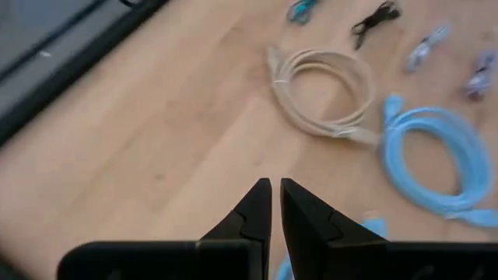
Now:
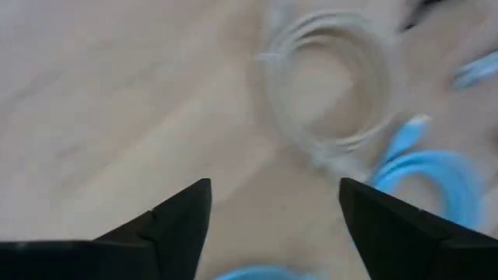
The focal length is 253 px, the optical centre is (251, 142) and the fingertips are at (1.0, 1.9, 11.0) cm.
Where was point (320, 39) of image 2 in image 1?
[306, 65]
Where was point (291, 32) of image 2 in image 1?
[287, 65]
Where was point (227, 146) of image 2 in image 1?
[270, 145]
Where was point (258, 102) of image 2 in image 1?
[280, 112]
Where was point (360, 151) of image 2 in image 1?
[365, 122]
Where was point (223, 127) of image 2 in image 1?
[263, 133]
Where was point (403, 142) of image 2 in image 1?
[392, 111]
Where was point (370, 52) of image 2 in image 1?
[342, 65]
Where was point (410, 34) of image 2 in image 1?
[362, 50]
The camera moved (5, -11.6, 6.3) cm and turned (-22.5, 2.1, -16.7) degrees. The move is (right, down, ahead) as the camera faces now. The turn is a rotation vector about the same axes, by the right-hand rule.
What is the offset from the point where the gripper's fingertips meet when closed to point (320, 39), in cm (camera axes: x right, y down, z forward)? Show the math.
Same point in image 1: (306, 65)
Lens distortion: small
Without the rotation = (306, 65) rotated by (22.5, -2.1, 16.7) degrees = (347, -38)
Parallax in y = -38 - 39 = -77 px
Pixels from centre = -38 - 142 = -180 px
Depth = (focal length * move down - pixels from centre * move ahead) / parallax = (253 * (-11.6) - (-180) * 6.3) / (-77) = (-2934.8 - (-1134)) / (-77) = -1800.8 / (-77) = 23.4 cm
Right of the camera ~ 6.4 cm
Down from the camera ~ -9.7 cm
Offset = (right, down, depth) - fingertips = (6.4, -9.7, 23.4) - (1.0, 1.9, 11.0) = (5.4, -11.6, 12.4) cm
Is that point where the fingertips would close? no
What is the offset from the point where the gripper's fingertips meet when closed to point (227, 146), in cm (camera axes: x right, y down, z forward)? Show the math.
Same point in image 1: (270, 145)
Lens distortion: small
Without the rotation = (270, 145) rotated by (22.5, -2.1, 16.7) degrees = (275, 47)
Parallax in y = 47 - 146 = -99 px
Pixels from centre = 47 - 142 = -95 px
Depth = (focal length * move down - pixels from centre * move ahead) / parallax = (253 * (-11.6) - (-95) * 6.3) / (-99) = (-2934.8 - (-598.5)) / (-99) = -2336.3 / (-99) = 23.6 cm
Right of the camera = (x - centre x) * depth / focal length = (227 - 251) * 23.6 / 253 = -2.2 cm
Down from the camera = (y - centre y) * depth / focal length = (146 - 142) * 23.6 / 253 = 0.4 cm
Offset = (right, down, depth) - fingertips = (-2.2, 0.4, 23.6) - (1.0, 1.9, 11.0) = (-3.2, -1.5, 12.6) cm
Is that point where the fingertips would close? no
